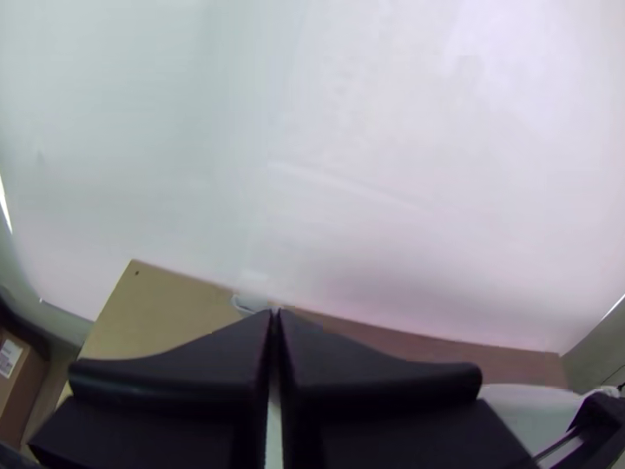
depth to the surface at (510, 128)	33.3 centimetres.
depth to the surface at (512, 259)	47.7 centimetres.
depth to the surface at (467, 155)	36.3 centimetres.
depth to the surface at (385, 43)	28.4 centimetres.
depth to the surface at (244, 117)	34.1 centimetres.
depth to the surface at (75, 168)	37.2 centimetres.
